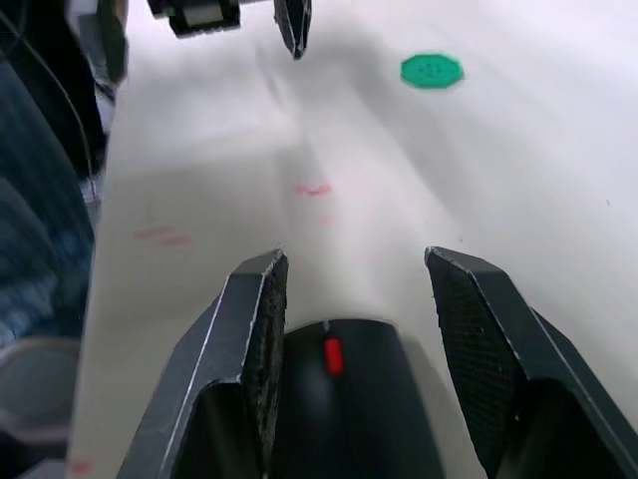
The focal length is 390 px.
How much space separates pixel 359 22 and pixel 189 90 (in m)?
0.17

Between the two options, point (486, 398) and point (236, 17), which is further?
point (236, 17)

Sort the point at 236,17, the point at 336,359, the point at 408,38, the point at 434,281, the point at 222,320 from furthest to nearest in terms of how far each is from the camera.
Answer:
the point at 408,38, the point at 236,17, the point at 336,359, the point at 434,281, the point at 222,320

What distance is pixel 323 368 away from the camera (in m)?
0.14

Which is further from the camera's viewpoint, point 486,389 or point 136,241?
point 136,241

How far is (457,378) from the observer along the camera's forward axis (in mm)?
82

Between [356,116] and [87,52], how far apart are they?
168 mm

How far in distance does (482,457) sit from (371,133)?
0.22 metres

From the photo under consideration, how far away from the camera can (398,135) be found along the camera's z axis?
255 millimetres

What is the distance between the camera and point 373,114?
0.890 ft

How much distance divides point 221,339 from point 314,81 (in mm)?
278

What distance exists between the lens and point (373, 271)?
19.0cm

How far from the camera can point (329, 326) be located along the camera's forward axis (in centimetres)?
14.8

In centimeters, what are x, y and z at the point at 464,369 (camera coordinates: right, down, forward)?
(2.9, 2.6, 7.8)

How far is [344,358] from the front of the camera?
5.43 inches

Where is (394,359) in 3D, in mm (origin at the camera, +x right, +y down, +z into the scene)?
(28, 45, 144)

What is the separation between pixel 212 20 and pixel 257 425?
0.22 m

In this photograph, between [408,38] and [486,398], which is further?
[408,38]

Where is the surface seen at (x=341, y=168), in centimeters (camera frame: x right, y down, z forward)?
(1.4, -4.2, 24.0)

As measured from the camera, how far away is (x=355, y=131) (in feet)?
0.86

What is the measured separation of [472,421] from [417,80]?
10.51 inches

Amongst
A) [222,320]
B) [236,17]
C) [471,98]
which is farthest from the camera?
[471,98]

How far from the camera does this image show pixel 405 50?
0.32 meters
